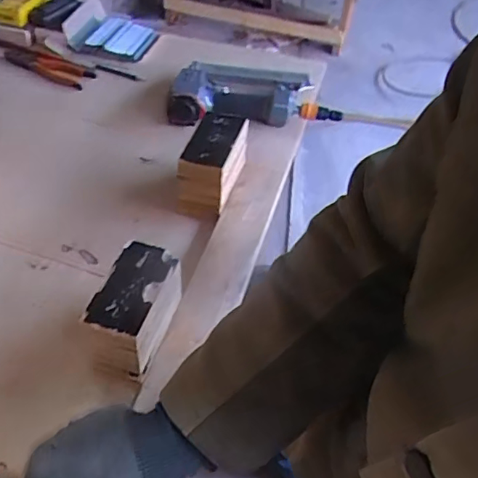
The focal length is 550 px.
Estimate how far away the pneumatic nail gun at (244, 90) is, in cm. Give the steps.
Opposite edges: (166, 111), (343, 113)
Real span ~ 28.5 cm
Span in the image = sqrt((343 - 166)**2 + (113 - 111)**2) = 177 px
Distance from the camera = focal length * real span / span in the image = 550 * 28.5 / 177 = 88.6 cm
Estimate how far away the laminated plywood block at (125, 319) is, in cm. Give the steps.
Opposite edges: (164, 248), (103, 363)
Real span ~ 13.7 cm
Span in the image = sqrt((164 - 103)**2 + (363 - 248)**2) = 130 px
Distance from the camera = focal length * real span / span in the image = 550 * 13.7 / 130 = 58.0 cm
